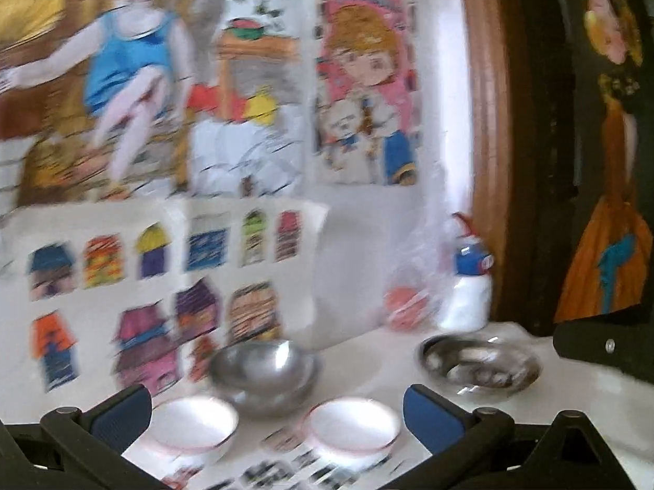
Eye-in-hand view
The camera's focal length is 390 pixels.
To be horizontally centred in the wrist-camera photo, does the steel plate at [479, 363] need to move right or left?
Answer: left
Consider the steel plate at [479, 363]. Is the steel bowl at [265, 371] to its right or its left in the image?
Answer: left
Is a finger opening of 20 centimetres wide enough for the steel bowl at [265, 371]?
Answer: yes
